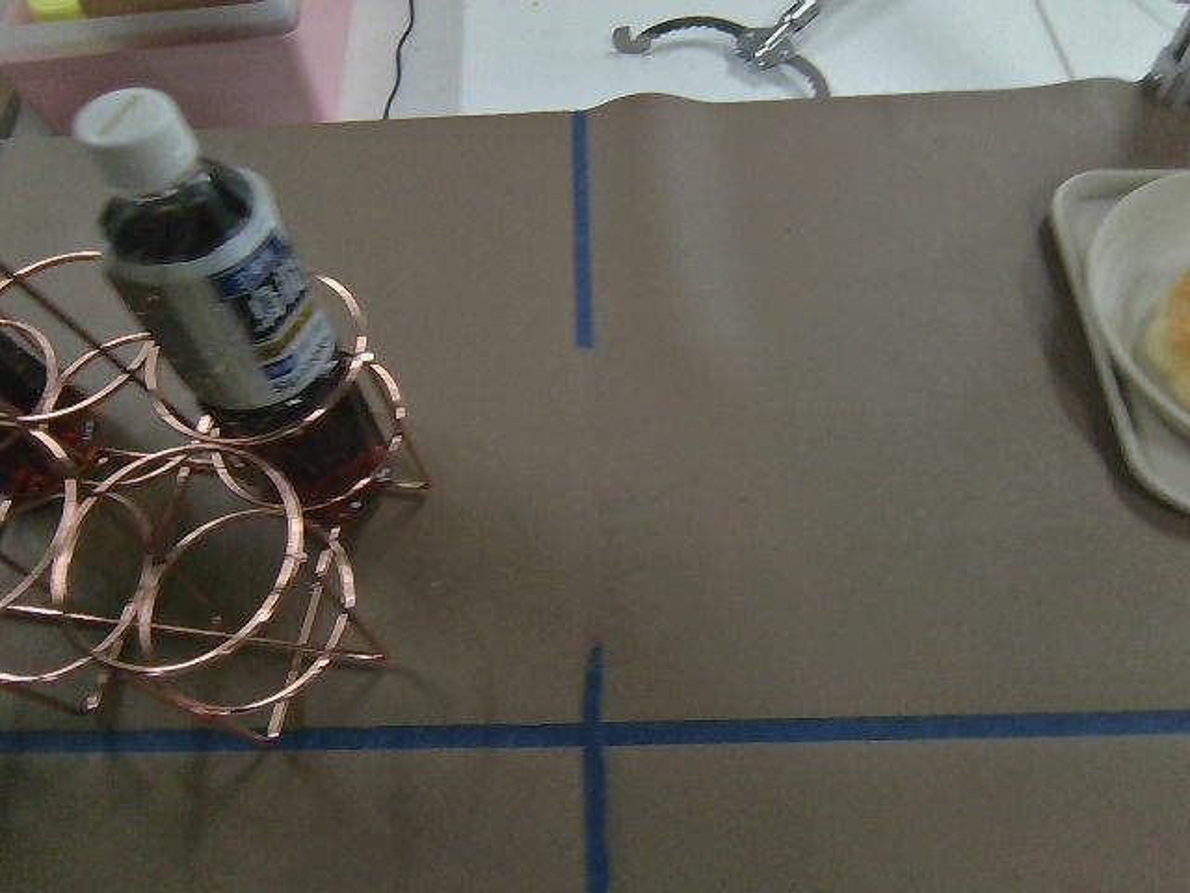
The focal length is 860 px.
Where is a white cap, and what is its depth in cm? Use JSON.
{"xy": [142, 144], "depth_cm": 25.9}
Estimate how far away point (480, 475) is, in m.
0.440
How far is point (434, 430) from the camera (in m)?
0.455
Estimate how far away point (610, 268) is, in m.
0.502
